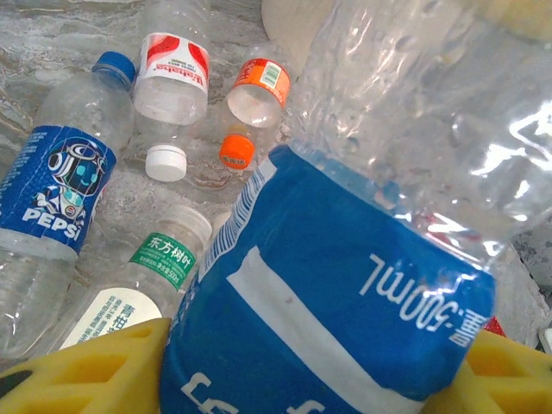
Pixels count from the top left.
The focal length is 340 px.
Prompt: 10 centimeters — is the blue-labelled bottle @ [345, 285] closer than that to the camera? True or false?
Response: True

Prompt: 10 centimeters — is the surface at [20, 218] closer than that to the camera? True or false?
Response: False

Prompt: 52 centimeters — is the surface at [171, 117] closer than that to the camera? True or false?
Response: True

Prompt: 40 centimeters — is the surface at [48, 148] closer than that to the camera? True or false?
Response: True

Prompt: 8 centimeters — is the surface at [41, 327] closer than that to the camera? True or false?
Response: False

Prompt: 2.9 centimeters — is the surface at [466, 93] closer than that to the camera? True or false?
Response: False

